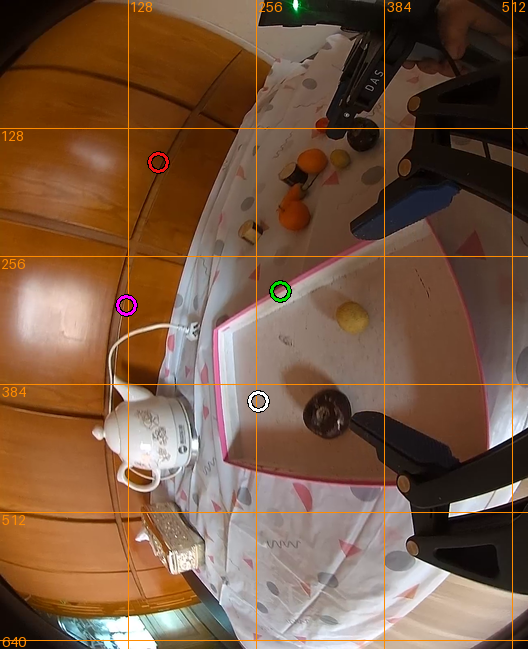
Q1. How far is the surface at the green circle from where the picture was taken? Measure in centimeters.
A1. 25.7 centimeters

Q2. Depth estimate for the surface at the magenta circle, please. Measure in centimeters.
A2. 44.3 centimeters

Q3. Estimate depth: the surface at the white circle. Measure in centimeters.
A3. 29.6 centimeters

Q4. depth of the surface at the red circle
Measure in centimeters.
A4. 41.0 centimeters

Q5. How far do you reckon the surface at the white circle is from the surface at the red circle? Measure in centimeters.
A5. 52.8 centimeters

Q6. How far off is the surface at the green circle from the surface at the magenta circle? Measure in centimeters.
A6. 37.2 centimeters

